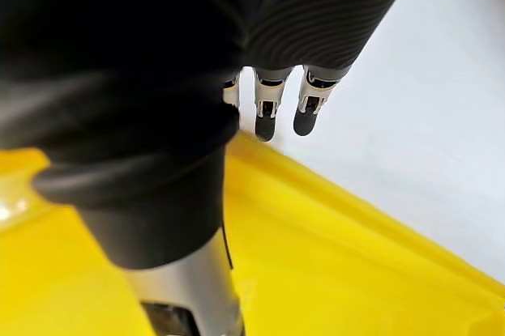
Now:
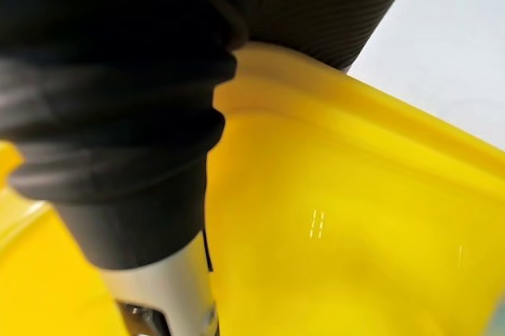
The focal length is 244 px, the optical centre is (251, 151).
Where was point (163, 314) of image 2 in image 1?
on the gripper
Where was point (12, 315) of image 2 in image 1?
out of view
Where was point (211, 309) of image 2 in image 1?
on the gripper
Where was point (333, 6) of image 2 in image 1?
on the gripper
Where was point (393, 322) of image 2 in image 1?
out of view
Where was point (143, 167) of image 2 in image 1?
on the gripper
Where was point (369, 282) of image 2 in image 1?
out of view
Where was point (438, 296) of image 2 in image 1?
out of view
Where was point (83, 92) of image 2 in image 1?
on the gripper
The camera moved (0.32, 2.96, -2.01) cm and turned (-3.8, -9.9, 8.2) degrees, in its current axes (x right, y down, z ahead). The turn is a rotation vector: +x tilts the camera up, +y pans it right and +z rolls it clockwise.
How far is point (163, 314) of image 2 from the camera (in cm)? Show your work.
In image 1: it moves with the camera, so can't triangulate
Estimated depth ≈ 6.9 cm
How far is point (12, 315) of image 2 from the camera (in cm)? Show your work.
In image 1: out of view, so can't triangulate
Estimated depth ≈ 13.3 cm
